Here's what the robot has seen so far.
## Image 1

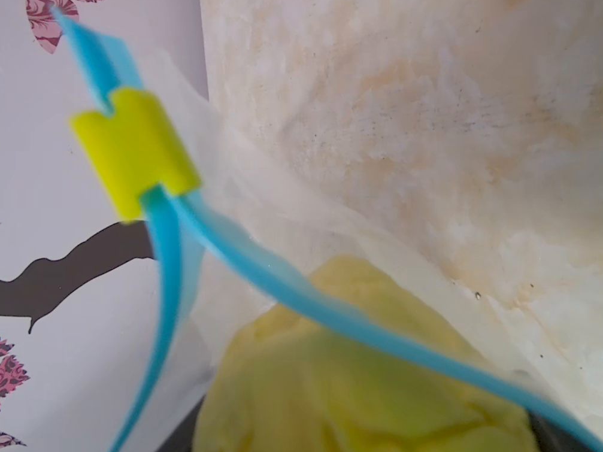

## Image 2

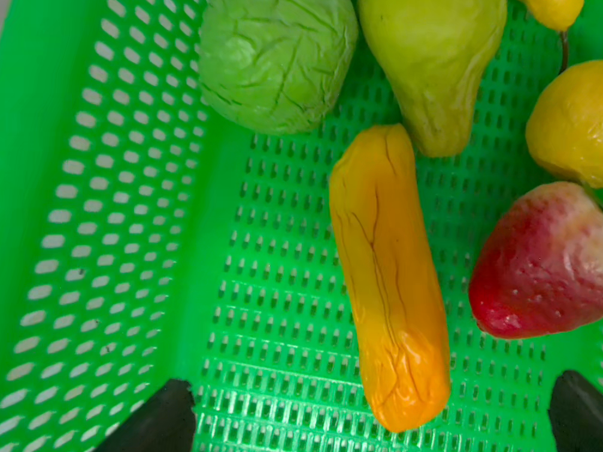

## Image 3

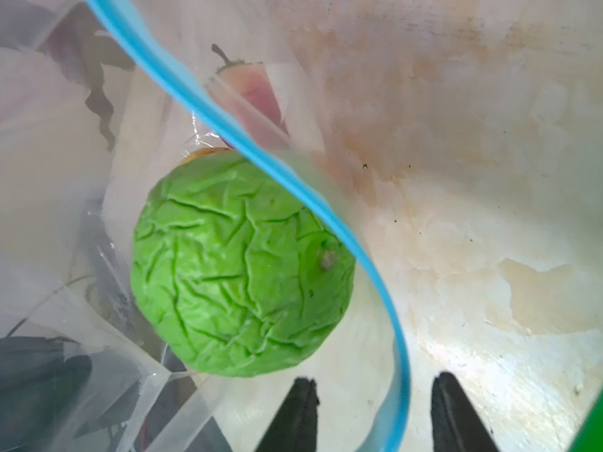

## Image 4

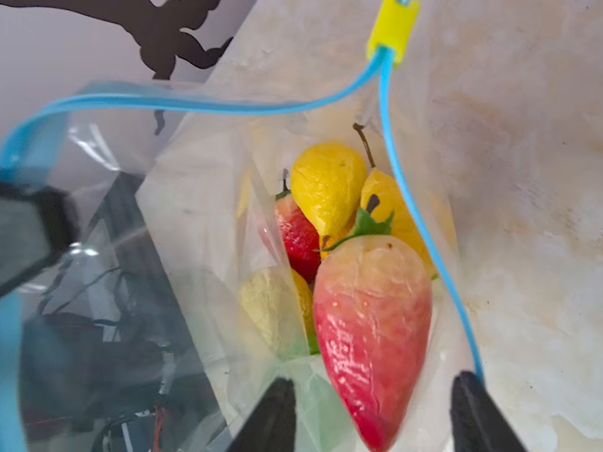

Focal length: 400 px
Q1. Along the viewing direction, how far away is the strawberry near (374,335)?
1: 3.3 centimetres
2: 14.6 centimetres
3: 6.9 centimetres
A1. 2

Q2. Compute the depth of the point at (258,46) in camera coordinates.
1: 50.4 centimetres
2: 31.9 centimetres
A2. 1

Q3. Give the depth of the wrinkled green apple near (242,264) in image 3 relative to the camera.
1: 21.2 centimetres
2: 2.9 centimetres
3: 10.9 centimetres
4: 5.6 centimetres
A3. 3

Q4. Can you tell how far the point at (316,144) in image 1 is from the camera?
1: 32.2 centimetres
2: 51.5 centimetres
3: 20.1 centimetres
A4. 1

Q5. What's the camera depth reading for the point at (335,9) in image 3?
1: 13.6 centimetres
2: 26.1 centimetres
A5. 2

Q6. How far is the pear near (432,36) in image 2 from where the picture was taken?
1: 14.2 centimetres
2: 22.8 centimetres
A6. 1

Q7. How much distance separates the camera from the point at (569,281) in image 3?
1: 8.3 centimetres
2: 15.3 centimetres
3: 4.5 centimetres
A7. 2

